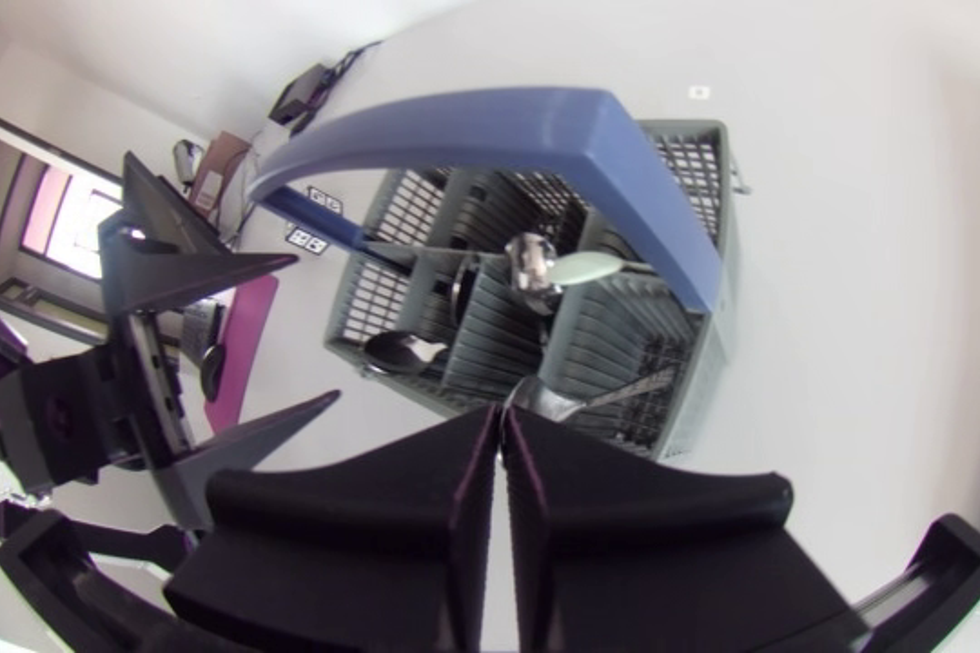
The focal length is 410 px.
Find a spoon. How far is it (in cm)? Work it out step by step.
Position in the image: (400, 354)
Edge pixels: (363, 349), (435, 355)
Apparent span = sqrt((435 - 363)**2 + (355 - 349)**2) = 72 px
Real span ~ 4.0 cm
Depth = focal length * real span / apparent span = 410 * 4.0 / 72 = 22.8 cm
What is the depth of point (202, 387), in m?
0.667
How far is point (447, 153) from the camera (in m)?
0.083
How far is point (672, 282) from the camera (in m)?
0.111
